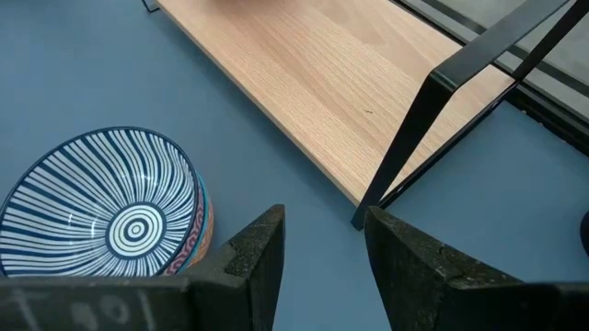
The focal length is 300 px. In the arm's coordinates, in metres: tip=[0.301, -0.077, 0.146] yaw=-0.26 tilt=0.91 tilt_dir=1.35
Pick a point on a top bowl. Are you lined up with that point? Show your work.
Top bowl: pixel (98, 214)
Where the gripper would land if lowered straight down: (321, 288)
Offset right in the image ≈ -0.168 m
Offset up in the image ≈ 0.045 m
Image right, in the arm's axes = (cos(yaw), sin(yaw)) = (cos(-0.26), sin(-0.26)) = (0.966, -0.257)
Image up, in the arm's axes = (-sin(yaw), cos(yaw)) = (0.257, 0.966)
Move = offset right × image right + offset up × image up = -0.168 × (0.966, -0.257) + 0.045 × (0.257, 0.966) = (-0.151, 0.087) m
New position = tip + move = (0.301, -0.077) + (-0.151, 0.087) = (0.150, 0.010) m
Distance to move = √((-0.151)² + 0.087²) = 0.174 m
Lined up (within 0.02 m)? 0.174 ≥ 0.02, so no
